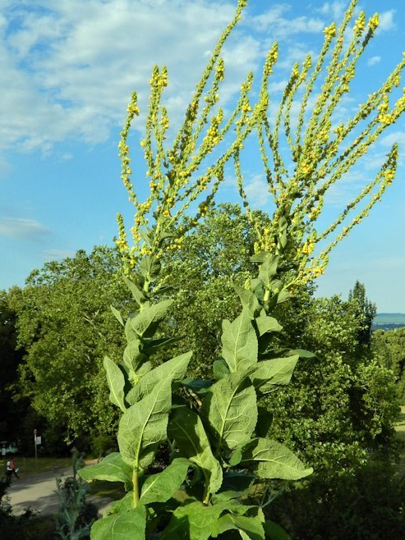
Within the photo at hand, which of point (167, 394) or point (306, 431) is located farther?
point (306, 431)

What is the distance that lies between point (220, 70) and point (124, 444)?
2.26 m

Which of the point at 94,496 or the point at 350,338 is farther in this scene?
the point at 94,496

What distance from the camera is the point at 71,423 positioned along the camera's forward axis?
23075 millimetres

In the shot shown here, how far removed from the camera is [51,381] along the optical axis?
24.3m

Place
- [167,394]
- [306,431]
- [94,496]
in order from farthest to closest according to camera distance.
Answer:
[94,496]
[306,431]
[167,394]

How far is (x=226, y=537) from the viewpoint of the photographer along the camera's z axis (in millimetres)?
2711

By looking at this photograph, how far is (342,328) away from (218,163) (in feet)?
52.5

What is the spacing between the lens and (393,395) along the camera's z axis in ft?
62.2

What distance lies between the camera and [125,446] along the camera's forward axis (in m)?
2.71

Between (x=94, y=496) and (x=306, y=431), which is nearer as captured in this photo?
(x=306, y=431)

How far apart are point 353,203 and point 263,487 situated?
11212 millimetres

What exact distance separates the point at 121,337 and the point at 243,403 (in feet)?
58.9

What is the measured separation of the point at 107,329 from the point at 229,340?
19190 millimetres

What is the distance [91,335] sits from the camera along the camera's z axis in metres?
22.9

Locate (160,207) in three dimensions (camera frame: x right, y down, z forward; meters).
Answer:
(-0.24, -0.35, 3.47)

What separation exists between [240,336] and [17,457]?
3596 centimetres

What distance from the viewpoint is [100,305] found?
77.6ft

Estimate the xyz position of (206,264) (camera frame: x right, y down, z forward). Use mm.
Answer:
(165, -179, 23190)

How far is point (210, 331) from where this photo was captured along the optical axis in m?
18.3

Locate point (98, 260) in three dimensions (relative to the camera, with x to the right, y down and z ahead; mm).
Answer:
(-5004, -409, 28876)

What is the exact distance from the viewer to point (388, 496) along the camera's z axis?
8.85 metres

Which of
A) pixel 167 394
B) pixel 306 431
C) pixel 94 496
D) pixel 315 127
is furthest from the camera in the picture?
pixel 94 496
